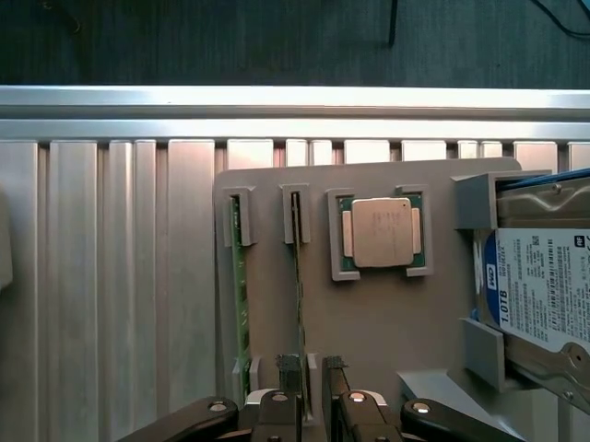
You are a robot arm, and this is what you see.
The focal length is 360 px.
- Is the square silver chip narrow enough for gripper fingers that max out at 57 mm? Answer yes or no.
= yes
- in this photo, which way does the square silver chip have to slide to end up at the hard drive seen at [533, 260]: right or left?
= right
